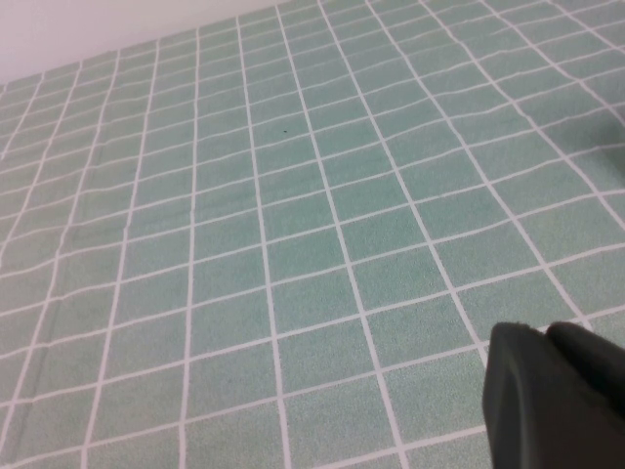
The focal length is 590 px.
(1) State how much farther from the camera the spot at pixel 150,184 is than the spot at pixel 364,304. (in millimetres)
Solution: 189
(2) What's the distance to the spot at pixel 512,432 from the camera position in millimetres?
Solution: 95
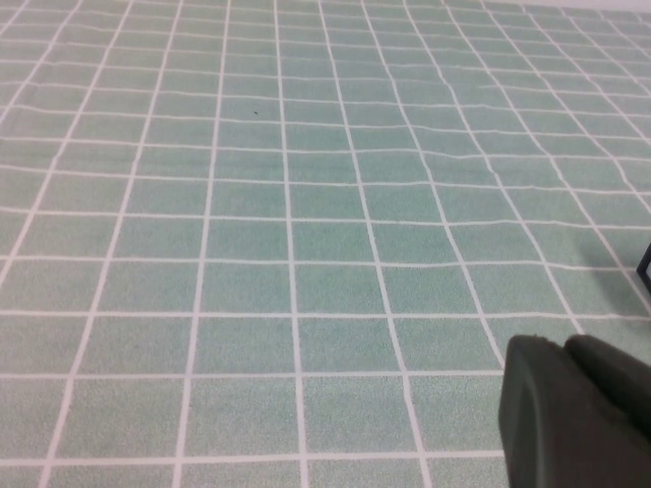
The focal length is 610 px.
(3) State how much farther from the camera the spot at pixel 131,65 is than the spot at pixel 19,372. (in millimetres)
Solution: 298
(4) What's the distance to the spot at pixel 260,324 from the camera position in millimetres?
Solution: 347
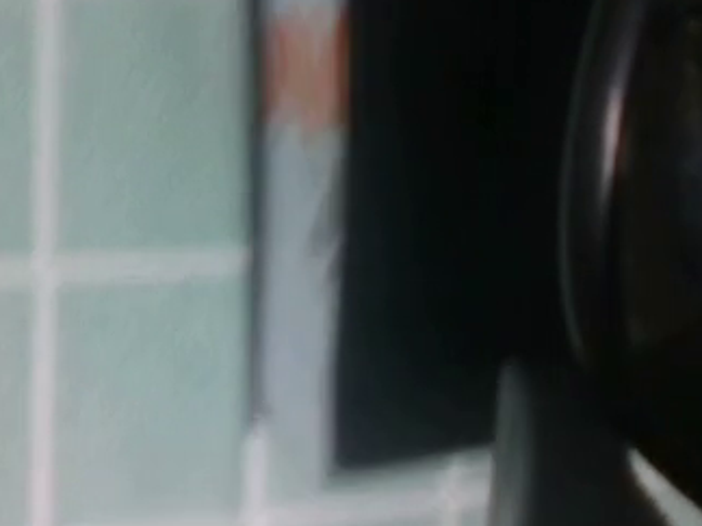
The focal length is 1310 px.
(5) What's the distance to the spot at pixel 74,317 from the camera position in millimetres?
Solution: 227
